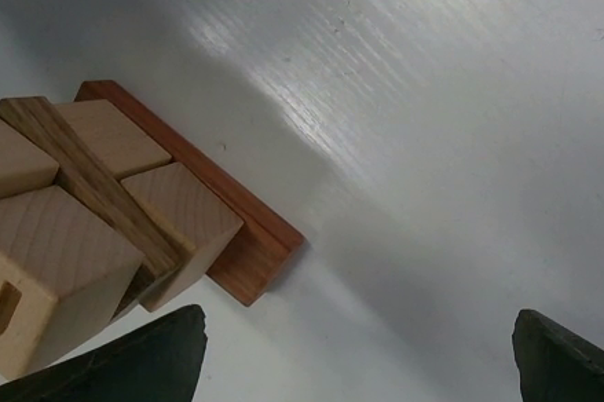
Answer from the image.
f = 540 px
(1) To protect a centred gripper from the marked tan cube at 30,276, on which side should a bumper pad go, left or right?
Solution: left
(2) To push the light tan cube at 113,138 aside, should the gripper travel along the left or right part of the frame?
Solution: left
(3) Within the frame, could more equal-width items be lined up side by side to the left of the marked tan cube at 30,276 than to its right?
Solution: no
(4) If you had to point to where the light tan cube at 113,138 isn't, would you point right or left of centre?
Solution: right
